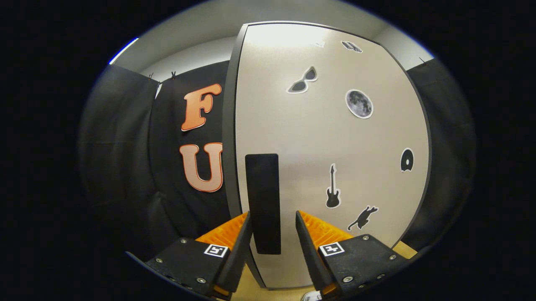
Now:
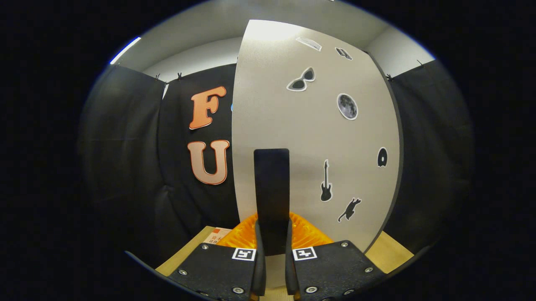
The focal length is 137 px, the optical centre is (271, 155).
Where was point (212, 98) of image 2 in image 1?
[206, 96]
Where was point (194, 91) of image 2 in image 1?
[187, 90]
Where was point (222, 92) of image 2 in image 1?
[217, 90]
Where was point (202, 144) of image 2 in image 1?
[195, 148]
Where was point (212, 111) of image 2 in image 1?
[206, 110]
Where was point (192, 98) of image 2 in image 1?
[185, 97]
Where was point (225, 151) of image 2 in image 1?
[220, 156]
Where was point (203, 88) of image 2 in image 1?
[197, 86]
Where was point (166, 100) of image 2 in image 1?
[159, 100]
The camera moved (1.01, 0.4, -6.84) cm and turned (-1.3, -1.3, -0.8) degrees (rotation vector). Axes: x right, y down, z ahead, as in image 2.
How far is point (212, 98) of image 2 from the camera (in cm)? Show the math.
In image 1: (206, 96)
Lens distortion: too large to triangulate
Estimated depth ≈ 75.9 cm
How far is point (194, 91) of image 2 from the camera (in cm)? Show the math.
In image 1: (187, 90)
Lens distortion: too large to triangulate
Estimated depth ≈ 79.2 cm
